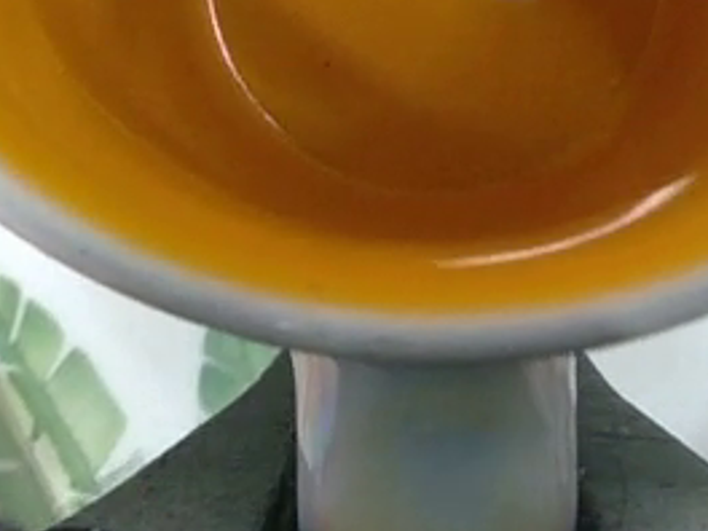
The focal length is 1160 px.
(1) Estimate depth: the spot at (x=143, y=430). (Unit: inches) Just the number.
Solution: 7.7
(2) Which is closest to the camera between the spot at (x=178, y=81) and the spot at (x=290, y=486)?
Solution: spot at (x=290, y=486)
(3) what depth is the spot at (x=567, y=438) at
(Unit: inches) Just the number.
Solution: 3.5
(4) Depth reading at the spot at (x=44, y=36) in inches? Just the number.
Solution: 4.0
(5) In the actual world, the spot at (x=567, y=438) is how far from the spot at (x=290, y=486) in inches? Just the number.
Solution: 0.8
